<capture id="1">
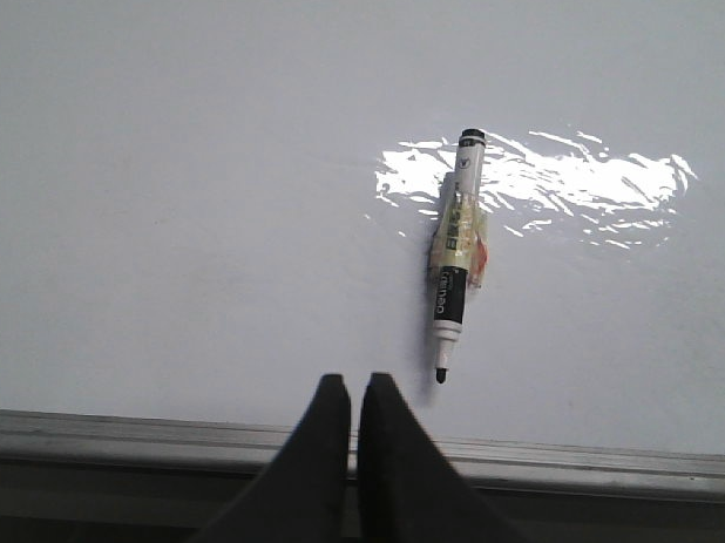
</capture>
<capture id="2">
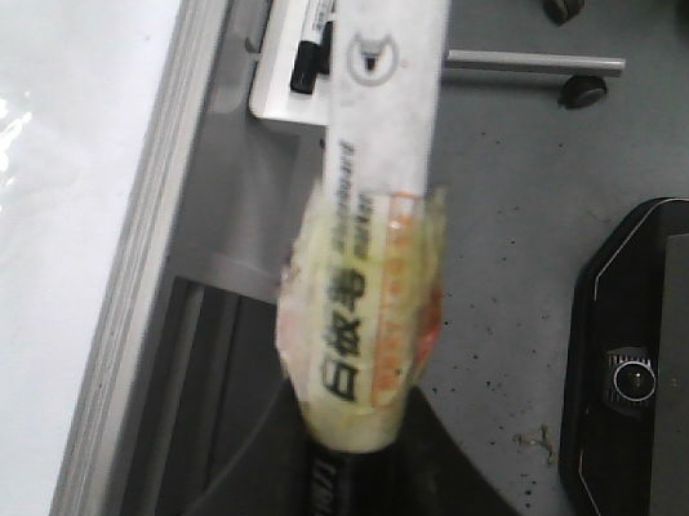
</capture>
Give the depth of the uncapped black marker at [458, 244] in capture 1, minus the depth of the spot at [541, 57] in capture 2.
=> -69.0 centimetres
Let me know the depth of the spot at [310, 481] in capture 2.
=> 9.5 centimetres
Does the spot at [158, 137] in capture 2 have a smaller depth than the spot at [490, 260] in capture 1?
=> Yes
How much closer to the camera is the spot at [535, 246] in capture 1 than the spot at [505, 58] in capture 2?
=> 67.0 centimetres
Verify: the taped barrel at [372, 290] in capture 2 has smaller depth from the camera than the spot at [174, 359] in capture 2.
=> Yes
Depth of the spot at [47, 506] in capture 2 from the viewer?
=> 22.9 centimetres
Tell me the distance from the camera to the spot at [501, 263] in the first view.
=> 32.0 centimetres
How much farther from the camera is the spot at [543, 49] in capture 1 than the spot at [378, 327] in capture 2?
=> 27.6 centimetres
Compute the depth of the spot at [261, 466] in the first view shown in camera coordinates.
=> 27.4 centimetres
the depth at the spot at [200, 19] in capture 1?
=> 35.5 centimetres
